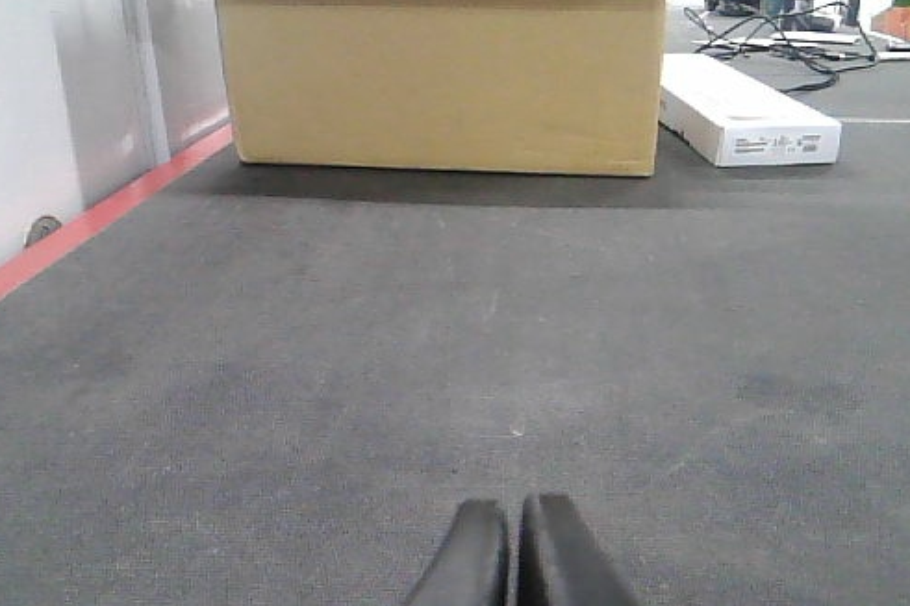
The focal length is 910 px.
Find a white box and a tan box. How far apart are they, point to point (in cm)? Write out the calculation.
White box: pixel (734, 119), depth ≈ 104.8 cm
Tan box: pixel (438, 47), depth ≈ 93.6 cm
Difference across the image ≈ 33.1 cm
Depth difference = 104.8 - 93.6 = 11.2 cm
Total distance = √(difference across the image² + depth difference²) = √(33.1² + 11.2²) = 34.9 cm
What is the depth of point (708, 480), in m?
0.44
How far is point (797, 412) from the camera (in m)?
0.51
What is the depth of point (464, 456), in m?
0.46
